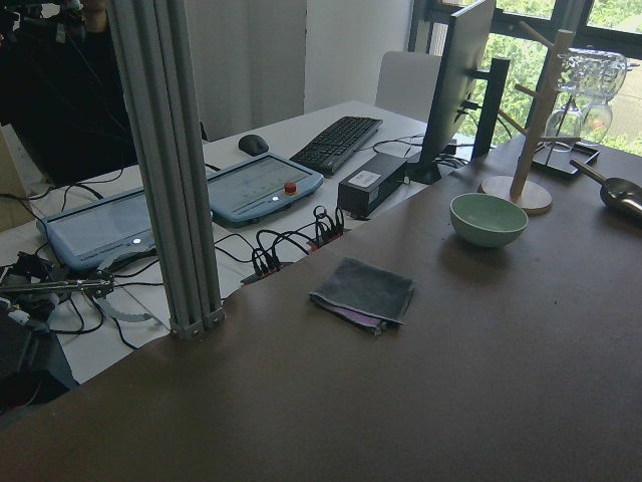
**Question:** Distance from the surface at column 241, row 232 to the surface at column 210, row 356? Answer in a sentence.
**Answer:** The segment joining the surface at column 210, row 356 and the surface at column 241, row 232 has a length of 46.2 centimeters.

**Question:** How far is the surface at column 476, row 174 from where the picture was taken? Answer in a sentence.
**Answer:** From the viewpoint of this photo, the surface at column 476, row 174 is 121.3 centimeters away.

**Question:** I'm trying to tell which is farther from the camera, the surface at column 584, row 175 or the surface at column 555, row 249. Answer in a sentence.
**Answer:** Seen from the camera, of the surface at column 584, row 175 and the surface at column 555, row 249 the further one is the surface at column 584, row 175.

**Question:** Tell me the distance from the camera to the surface at column 210, row 356. Answer in a sentence.
**Answer:** The camera is separated from the surface at column 210, row 356 by 63.8 centimeters.

**Question:** what is distance of the surface at column 578, row 190 to the camera
Answer in a sentence.
**Answer:** Measured from the camera, the surface at column 578, row 190 is 123.3 centimeters away.

